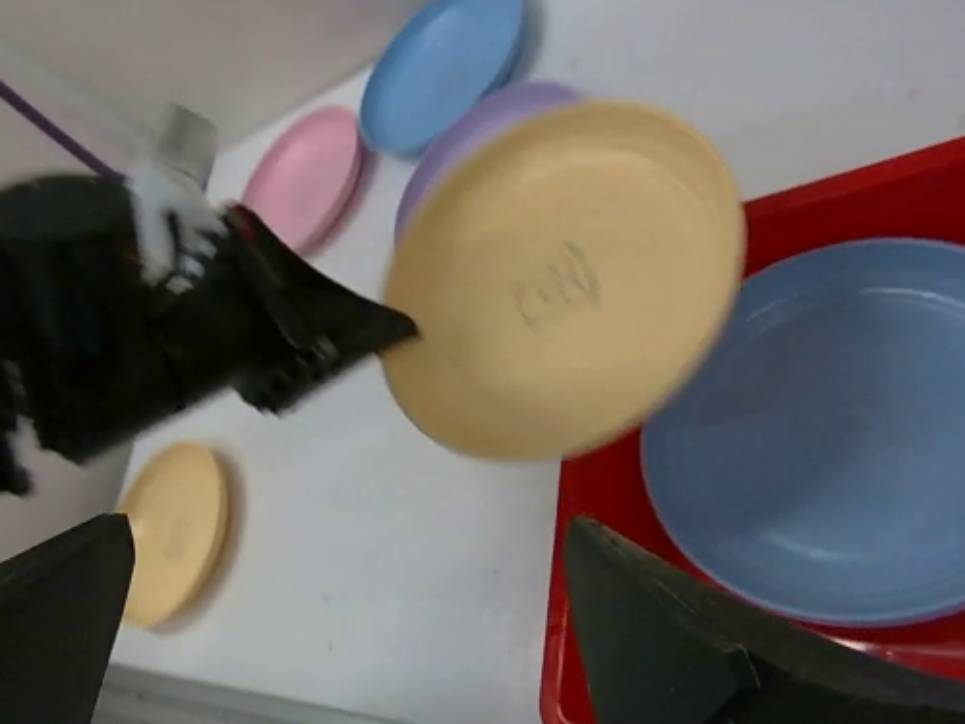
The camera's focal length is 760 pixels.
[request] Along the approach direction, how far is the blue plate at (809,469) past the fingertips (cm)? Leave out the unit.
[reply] 15.7
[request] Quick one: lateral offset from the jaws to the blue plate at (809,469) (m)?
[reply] 0.228 right
